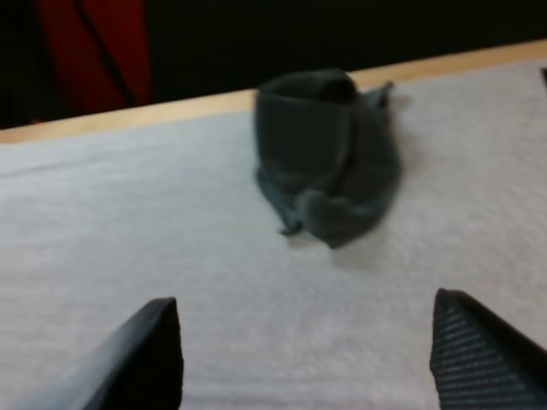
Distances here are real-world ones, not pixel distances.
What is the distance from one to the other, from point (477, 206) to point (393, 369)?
0.197 meters

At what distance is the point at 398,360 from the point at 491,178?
0.232 m

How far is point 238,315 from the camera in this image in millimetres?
498

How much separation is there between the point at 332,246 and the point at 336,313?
0.081 metres

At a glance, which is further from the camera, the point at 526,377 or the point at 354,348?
the point at 354,348

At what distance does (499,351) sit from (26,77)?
4.948 feet

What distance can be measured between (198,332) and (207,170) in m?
0.263

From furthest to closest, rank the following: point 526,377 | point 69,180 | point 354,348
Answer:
point 69,180 → point 354,348 → point 526,377

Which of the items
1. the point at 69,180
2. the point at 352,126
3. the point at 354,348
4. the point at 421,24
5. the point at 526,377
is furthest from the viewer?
the point at 421,24

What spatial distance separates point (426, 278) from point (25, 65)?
127.3 centimetres

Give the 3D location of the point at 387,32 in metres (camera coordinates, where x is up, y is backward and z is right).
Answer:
(0.359, -1.043, 0.215)

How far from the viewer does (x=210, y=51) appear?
123.9cm

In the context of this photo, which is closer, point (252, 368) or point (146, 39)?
point (252, 368)

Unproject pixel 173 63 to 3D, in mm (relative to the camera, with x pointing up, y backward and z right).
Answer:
(375, -1313, -267)

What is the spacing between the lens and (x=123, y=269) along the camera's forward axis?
59.4 centimetres

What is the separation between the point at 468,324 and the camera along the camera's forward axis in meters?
0.101

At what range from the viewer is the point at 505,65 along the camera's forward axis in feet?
2.256

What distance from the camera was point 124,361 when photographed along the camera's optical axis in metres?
0.085

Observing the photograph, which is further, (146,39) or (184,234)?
(146,39)

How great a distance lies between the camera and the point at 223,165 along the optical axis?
0.692m

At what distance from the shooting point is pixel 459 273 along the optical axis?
0.464 meters

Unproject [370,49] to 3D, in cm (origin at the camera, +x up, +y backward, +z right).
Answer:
(33.7, -108.0, 18.7)

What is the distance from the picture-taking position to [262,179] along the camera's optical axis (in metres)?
0.615
